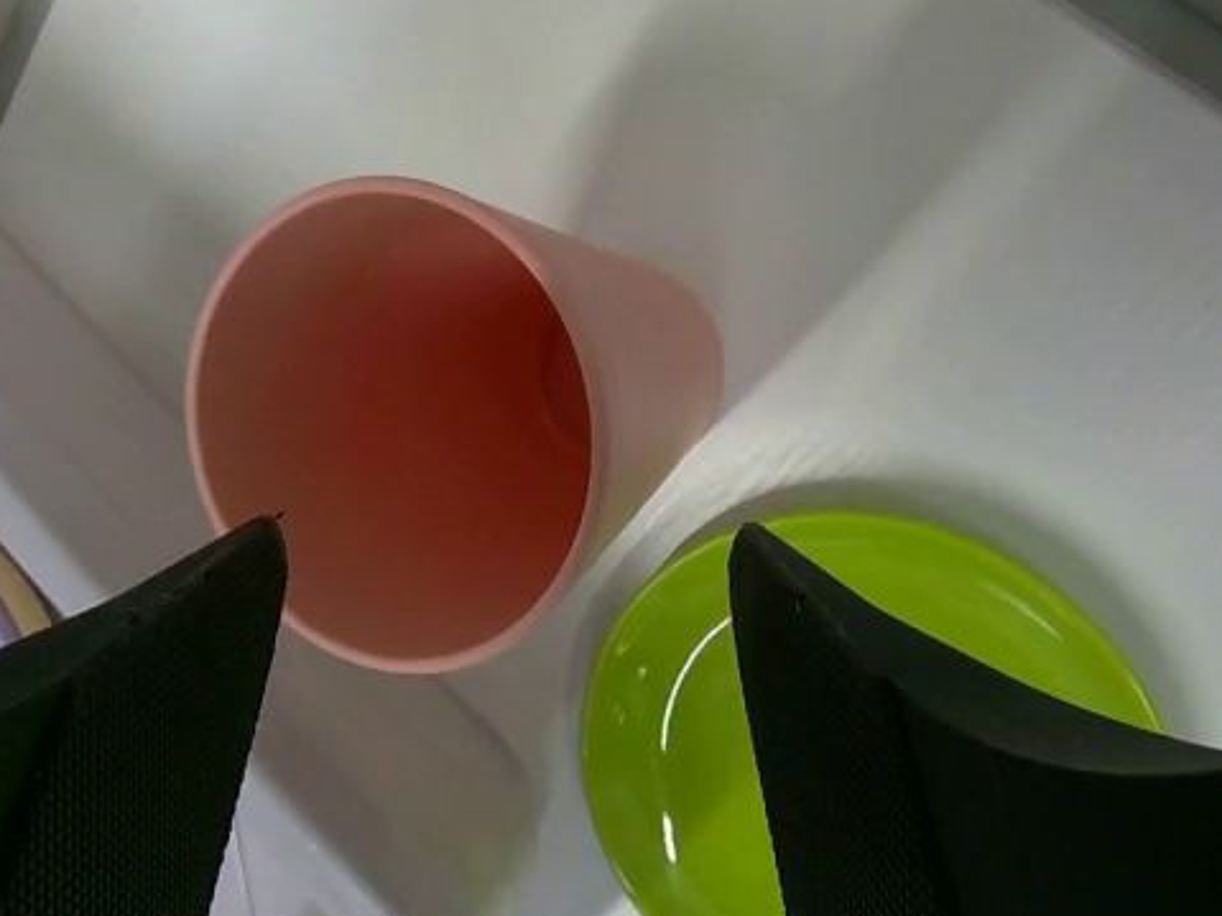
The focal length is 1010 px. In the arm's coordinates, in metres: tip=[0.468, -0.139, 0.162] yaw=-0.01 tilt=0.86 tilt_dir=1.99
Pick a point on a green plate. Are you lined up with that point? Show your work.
Green plate: at (669, 779)
Spot straight below the gripper: (625, 491)
Offset right in the picture ~ -0.019 m (measured parallel to the ground, though from here the point appears right of the landing spot)
Offset up in the picture ~ -0.101 m
Picture right, in the arm's axes = (cos(yaw), sin(yaw)) = (cos(-0.01), sin(-0.01)) = (1.000, -0.010)
Picture up, in the arm's axes = (-sin(yaw), cos(yaw)) = (0.010, 1.000)
Move = offset right * picture right + offset up * picture up = -0.019 * (1.000, -0.010) + (-0.101) * (0.010, 1.000) = (-0.020, -0.101) m
New position = tip + move = (0.468, -0.139) + (-0.020, -0.101) = (0.448, -0.240) m
Length of the move = sqrt((-0.020)**2 + (-0.101)**2) = 0.103 m
Lined up (within 0.02 m)? 0.103 >= 0.02, so no
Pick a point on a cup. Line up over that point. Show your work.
Cup: at (455, 386)
Spot straight below the gripper: (625, 491)
Offset right in the picture ~ -0.065 m
Offset up in the picture ~ 0.014 m
Picture right, in the arm's axes = (cos(yaw), sin(yaw)) = (cos(-0.01), sin(-0.01)) = (1.000, -0.010)
Picture up, in the arm's axes = (-sin(yaw), cos(yaw)) = (0.010, 1.000)
Move = offset right * picture right + offset up * picture up = -0.065 * (1.000, -0.010) + 0.014 * (0.010, 1.000) = (-0.065, 0.015) m
New position = tip + move = (0.468, -0.139) + (-0.065, 0.015) = (0.403, -0.124) m
Length of the move = sqrt((-0.065)**2 + 0.015**2) = 0.067 m
Lined up before the move (within 0.02 m)? 0.067 >= 0.02, so no
